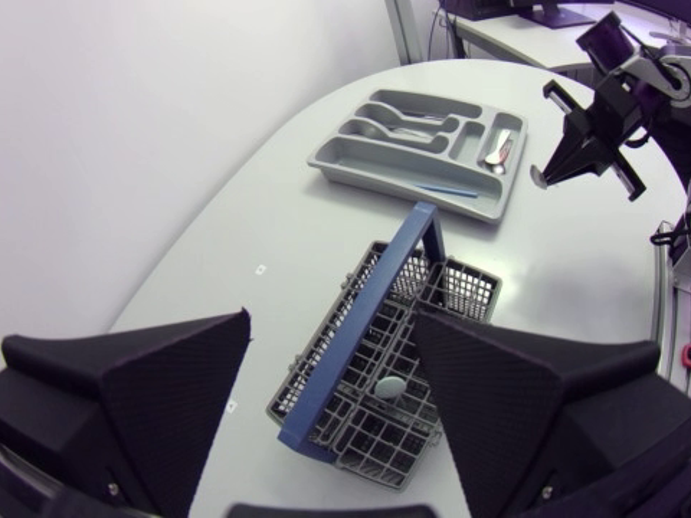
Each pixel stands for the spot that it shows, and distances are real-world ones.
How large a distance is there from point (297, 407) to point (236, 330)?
0.122 m

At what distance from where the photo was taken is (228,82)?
2.126 ft

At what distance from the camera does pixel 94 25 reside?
1.112ft

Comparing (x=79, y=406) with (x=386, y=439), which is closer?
(x=79, y=406)

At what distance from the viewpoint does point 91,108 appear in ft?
1.358

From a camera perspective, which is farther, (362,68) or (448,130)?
(362,68)

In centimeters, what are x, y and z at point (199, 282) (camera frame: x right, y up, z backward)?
(-27.3, -4.8, -56.9)

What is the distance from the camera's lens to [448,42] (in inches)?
49.35

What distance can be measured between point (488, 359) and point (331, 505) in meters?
0.369

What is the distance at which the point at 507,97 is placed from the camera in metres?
0.637

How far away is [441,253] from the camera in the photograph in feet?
1.005

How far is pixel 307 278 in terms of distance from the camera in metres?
0.509

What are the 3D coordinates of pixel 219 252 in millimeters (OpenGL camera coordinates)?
(-243, 10, -598)

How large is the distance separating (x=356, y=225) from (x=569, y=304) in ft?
1.173

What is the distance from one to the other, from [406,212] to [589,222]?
0.312 m

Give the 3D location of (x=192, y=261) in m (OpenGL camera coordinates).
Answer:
(-0.308, -0.008, -0.607)

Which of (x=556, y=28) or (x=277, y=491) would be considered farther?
(x=556, y=28)

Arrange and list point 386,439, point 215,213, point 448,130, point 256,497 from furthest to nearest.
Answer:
1. point 215,213
2. point 448,130
3. point 256,497
4. point 386,439

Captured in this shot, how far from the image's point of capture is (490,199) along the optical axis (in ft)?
1.612

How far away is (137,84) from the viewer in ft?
1.560

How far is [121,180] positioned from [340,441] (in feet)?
1.978

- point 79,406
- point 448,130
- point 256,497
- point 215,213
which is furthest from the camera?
point 215,213

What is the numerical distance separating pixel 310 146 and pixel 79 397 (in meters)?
0.735
